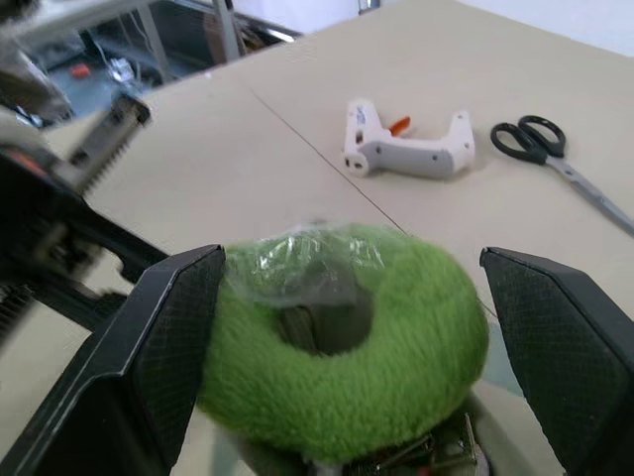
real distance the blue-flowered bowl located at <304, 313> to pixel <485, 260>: Blue-flowered bowl not visible.
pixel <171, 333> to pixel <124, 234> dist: 0.075 m.
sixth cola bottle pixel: Can't see any sixth cola bottle.
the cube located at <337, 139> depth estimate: No cube visible.
